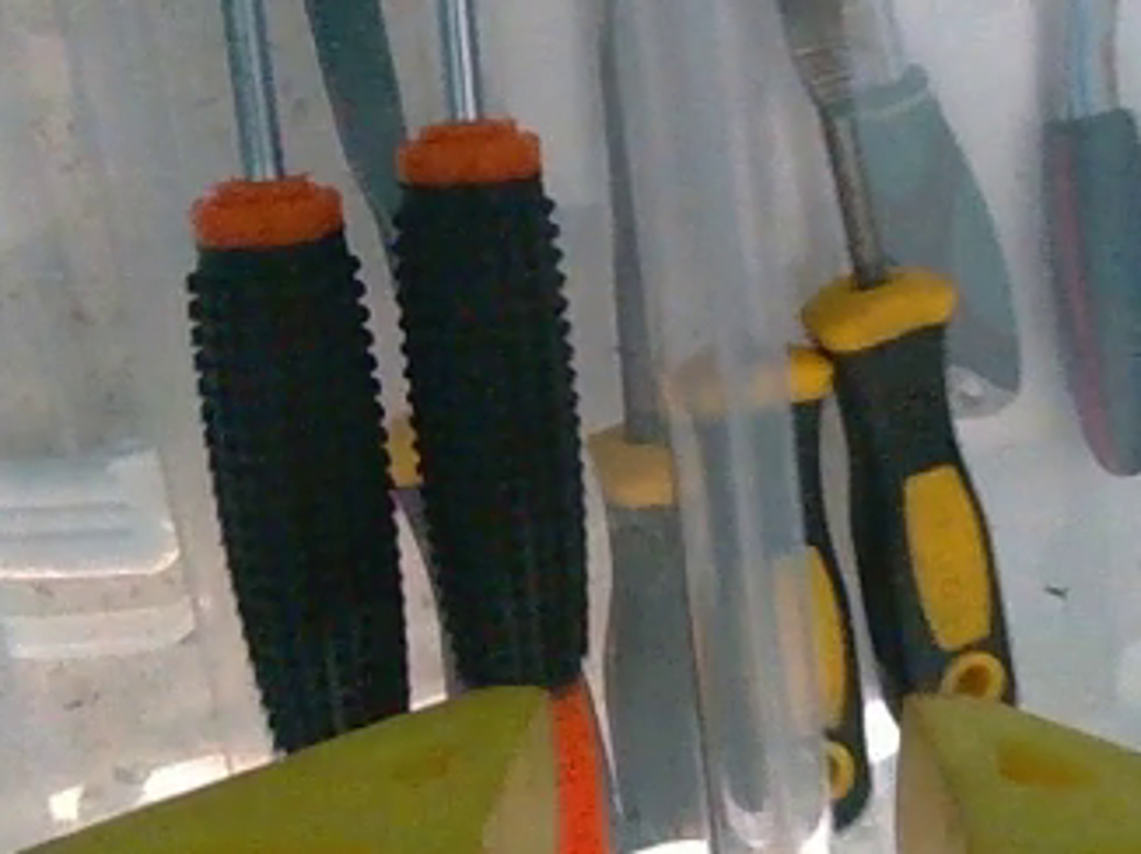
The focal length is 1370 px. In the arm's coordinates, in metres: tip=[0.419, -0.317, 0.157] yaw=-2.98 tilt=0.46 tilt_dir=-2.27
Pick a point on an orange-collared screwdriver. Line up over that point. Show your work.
Orange-collared screwdriver: at (491, 442)
Spot straight below the gripper: (634, 630)
Gap right in the image ≈ -0.012 m
Gap up in the image ≈ 0.019 m
Image right, in the arm's axes = (cos(yaw), sin(yaw)) = (cos(-2.98), sin(-2.98)) = (-0.987, -0.161)
Image up, in the arm's axes = (-sin(yaw), cos(yaw)) = (0.161, -0.987)
Move = gap right × image right + gap up × image up = -0.012 × (-0.987, -0.161) + 0.019 × (0.161, -0.987) = (0.015, -0.017) m
New position = tip + move = (0.419, -0.317) + (0.015, -0.017) = (0.434, -0.334) m
Length of the move = √(0.015² + (-0.017)²) = 0.023 m
Lined up before the move (within 0.02 m)? 0.023 ≥ 0.02, so no
